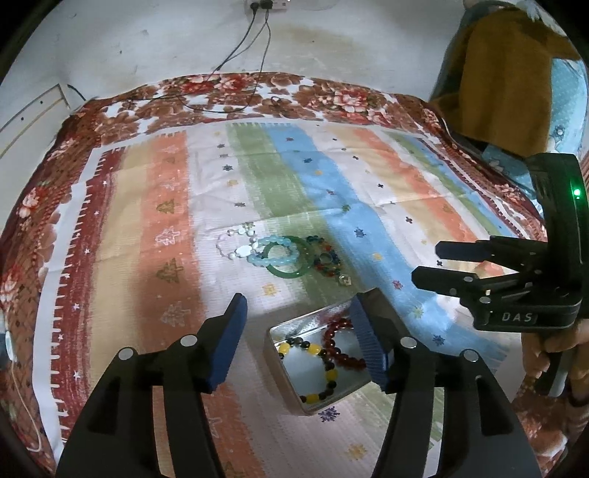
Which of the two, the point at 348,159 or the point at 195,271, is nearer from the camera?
the point at 195,271

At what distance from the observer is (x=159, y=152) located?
45.1 cm

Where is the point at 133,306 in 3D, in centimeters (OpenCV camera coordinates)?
(-21.9, 8.5, 23.3)

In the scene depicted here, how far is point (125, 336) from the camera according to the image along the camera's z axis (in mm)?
204

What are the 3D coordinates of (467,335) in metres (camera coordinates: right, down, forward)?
(0.292, 0.159, 0.286)

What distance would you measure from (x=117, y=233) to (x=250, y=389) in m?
0.324

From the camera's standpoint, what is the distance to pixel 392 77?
96.6 cm

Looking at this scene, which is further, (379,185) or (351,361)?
(379,185)

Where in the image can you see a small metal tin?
(279, 353)

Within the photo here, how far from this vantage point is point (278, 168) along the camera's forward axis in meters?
0.478

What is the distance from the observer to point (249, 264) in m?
0.316

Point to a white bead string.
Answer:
(235, 242)

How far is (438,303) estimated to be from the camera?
31.8 cm

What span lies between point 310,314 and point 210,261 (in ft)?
0.552

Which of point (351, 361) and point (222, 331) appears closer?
point (222, 331)

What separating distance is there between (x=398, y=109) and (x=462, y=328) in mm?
1103

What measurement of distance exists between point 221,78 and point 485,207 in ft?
3.872

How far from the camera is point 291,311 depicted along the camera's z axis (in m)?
0.284

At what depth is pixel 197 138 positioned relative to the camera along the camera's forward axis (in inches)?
20.05

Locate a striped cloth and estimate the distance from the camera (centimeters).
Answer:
(368, 176), 52.9 centimeters
